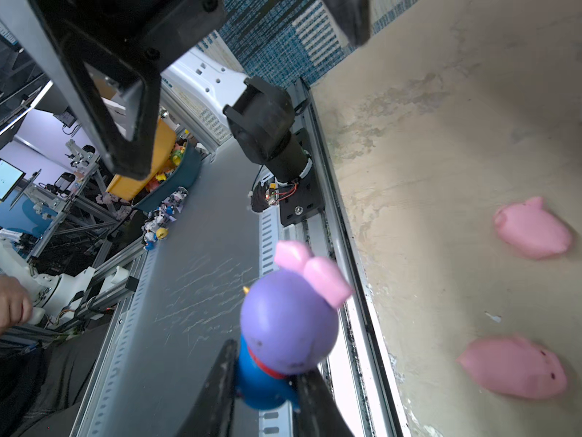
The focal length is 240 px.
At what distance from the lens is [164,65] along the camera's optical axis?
136mm

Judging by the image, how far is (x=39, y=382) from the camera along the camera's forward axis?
612 mm

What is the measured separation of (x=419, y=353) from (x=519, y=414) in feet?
0.193

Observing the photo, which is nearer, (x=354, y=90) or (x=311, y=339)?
(x=311, y=339)

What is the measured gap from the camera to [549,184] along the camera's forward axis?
0.227 m

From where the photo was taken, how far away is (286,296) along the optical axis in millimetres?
68

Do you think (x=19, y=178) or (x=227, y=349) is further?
(x=19, y=178)

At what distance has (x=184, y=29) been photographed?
0.404 feet

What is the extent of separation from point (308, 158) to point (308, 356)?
0.362 m

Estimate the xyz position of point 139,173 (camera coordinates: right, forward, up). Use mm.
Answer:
(-65, 99, 18)

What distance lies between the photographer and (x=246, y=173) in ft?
1.739

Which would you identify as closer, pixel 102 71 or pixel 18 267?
pixel 102 71

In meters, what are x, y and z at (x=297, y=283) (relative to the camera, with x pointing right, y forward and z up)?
(0.001, 0.071, -0.017)

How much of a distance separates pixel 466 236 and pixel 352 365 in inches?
5.97

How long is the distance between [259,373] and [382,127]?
0.368m

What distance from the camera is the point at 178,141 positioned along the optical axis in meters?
0.693

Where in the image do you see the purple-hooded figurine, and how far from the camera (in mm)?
(287, 325), 65 mm

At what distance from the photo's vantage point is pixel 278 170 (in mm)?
384
